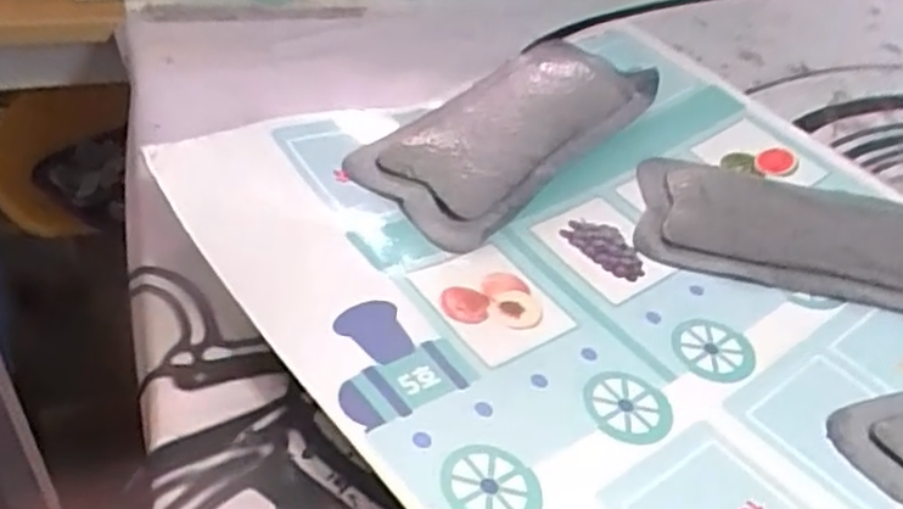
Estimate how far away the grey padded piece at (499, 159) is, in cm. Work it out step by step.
Opposite edges: (403, 213), (654, 67)
Real size ≈ 17.9 cm
Size in the image = sqrt((654 - 403)^2 + (213 - 67)^2) = 290 px
Focal length ≈ 810 px
Depth = focal length * real size / size in the image = 810 * 17.9 / 290 = 50.0 cm
